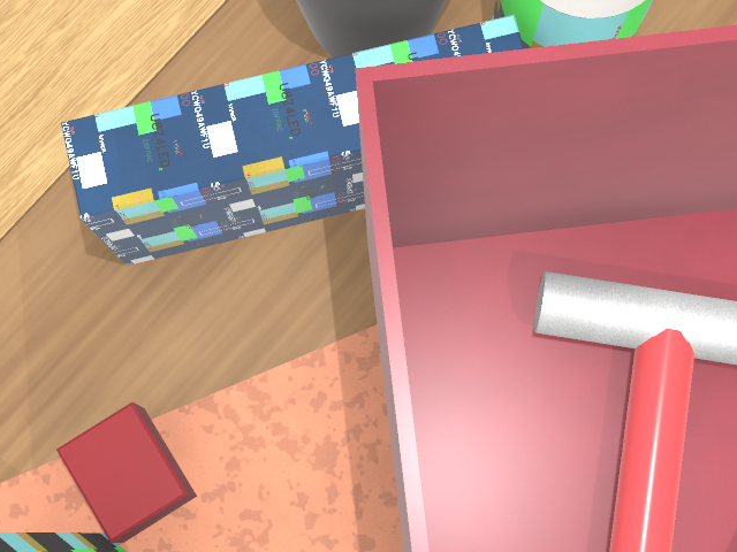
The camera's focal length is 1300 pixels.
[INFO] depth to the block at x=126, y=473: 529 mm
[INFO] depth to the spot at pixel x=632, y=23: 495 mm
[INFO] depth to the hammer at x=663, y=376: 535 mm
[INFO] depth to the spot at pixel x=427, y=316: 567 mm
[INFO] depth to the box at x=241, y=151: 493 mm
